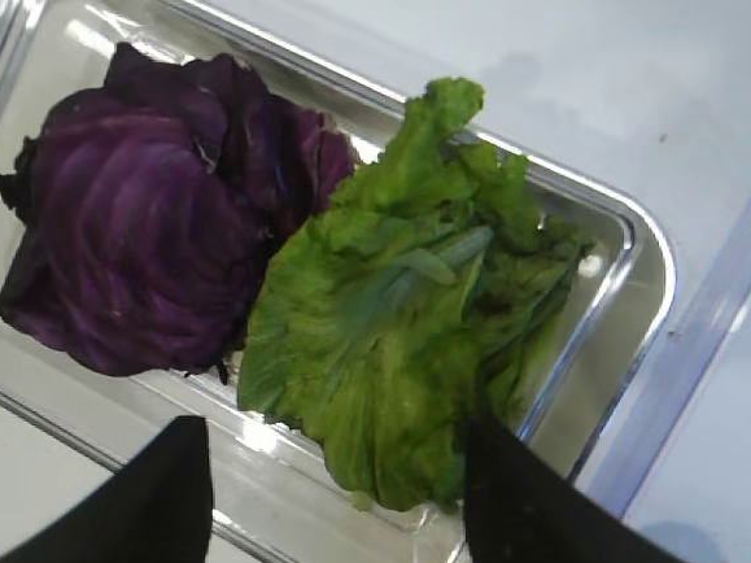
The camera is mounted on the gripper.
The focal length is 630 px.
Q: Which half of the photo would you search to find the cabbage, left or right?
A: Left
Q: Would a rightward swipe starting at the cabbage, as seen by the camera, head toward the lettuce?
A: Yes
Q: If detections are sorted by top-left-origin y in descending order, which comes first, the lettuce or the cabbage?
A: The lettuce
